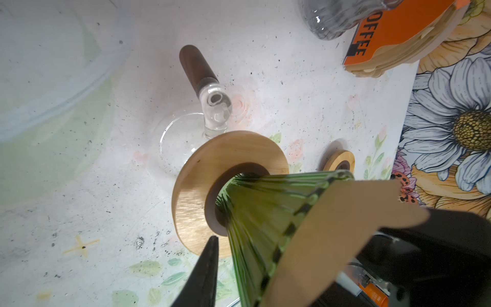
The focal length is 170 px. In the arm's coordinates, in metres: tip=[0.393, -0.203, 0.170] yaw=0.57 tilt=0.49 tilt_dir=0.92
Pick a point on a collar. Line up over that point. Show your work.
Collar: pixel (194, 186)
Where the gripper would land: (215, 209)
Gap right in the picture ≈ -0.013 m
Gap up in the picture ≈ 0.022 m
Picture right, in the arm's axes = (cos(yaw), sin(yaw)) = (cos(0.57), sin(0.57)) = (0.842, 0.540)
Picture up, in the arm's axes = (-sin(yaw), cos(yaw)) = (-0.540, 0.842)
Move = gap right · picture right + gap up · picture up = -0.013 · (0.842, 0.540) + 0.022 · (-0.540, 0.842) = (-0.023, 0.012) m
New position = tip + move = (0.393, -0.203) + (-0.023, 0.012) = (0.370, -0.191) m
Distance to move = √((-0.023)² + 0.012²) = 0.026 m
Lined up already (within 0.02 m)? 0.026 ≥ 0.02, so no
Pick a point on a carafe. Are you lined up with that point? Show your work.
Carafe: pixel (172, 138)
Where the gripper would land: (215, 209)
Gap right in the picture ≈ -0.011 m
Gap up in the picture ≈ 0.024 m
Picture right, in the arm's axes = (cos(yaw), sin(yaw)) = (cos(0.57), sin(0.57)) = (0.842, 0.540)
Picture up, in the arm's axes = (-sin(yaw), cos(yaw)) = (-0.540, 0.842)
Move = gap right · picture right + gap up · picture up = -0.011 · (0.842, 0.540) + 0.024 · (-0.540, 0.842) = (-0.022, 0.014) m
New position = tip + move = (0.393, -0.203) + (-0.022, 0.014) = (0.371, -0.189) m
Distance to move = √((-0.022)² + 0.014²) = 0.026 m
Lined up (within 0.02 m)? 0.026 ≥ 0.02, so no
